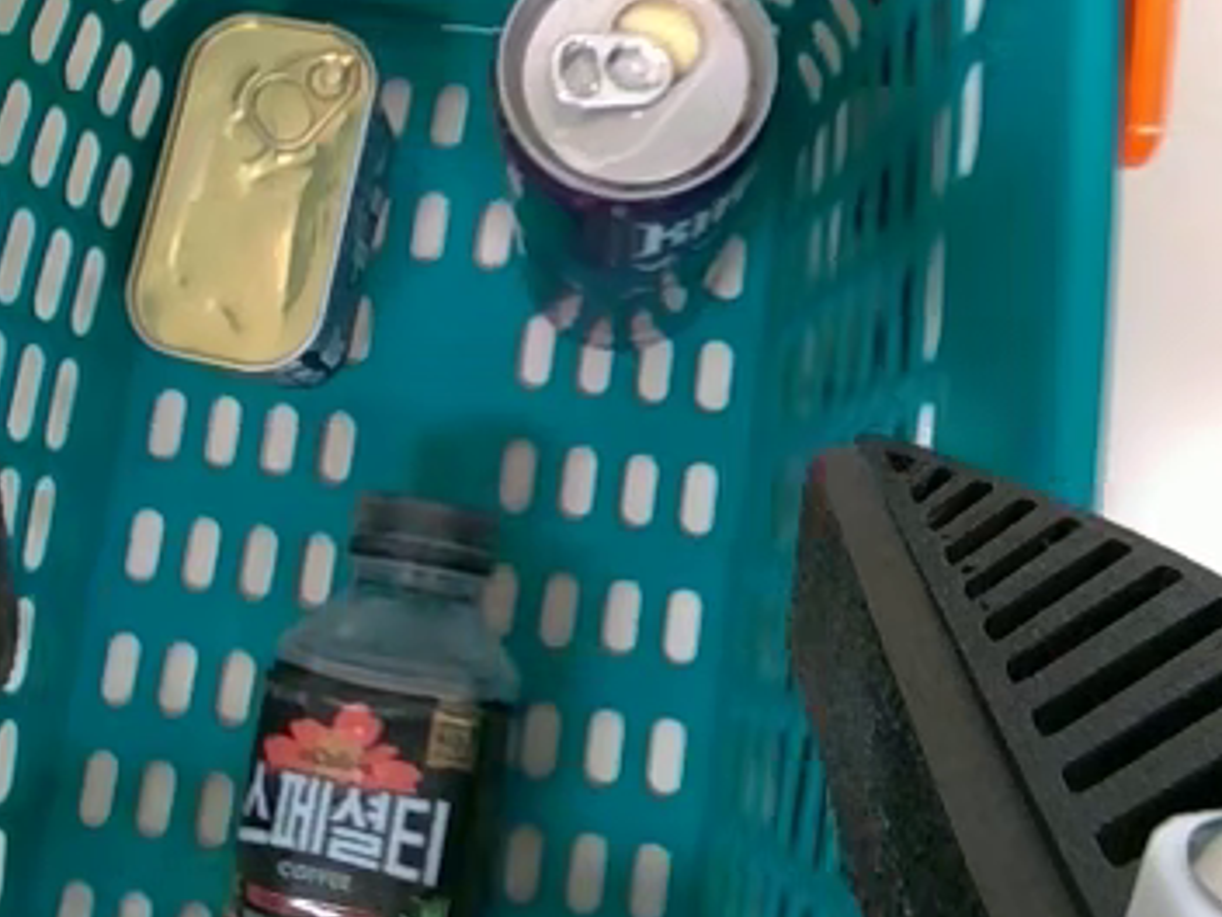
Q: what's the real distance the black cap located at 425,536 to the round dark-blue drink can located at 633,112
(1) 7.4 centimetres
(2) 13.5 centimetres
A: 2
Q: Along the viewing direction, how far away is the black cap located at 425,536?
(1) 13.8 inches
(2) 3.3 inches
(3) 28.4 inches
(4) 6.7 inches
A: 1
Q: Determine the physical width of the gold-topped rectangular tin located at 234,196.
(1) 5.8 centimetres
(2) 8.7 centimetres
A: 1
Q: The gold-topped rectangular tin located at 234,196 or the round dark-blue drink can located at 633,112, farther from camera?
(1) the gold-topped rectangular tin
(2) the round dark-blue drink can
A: 1
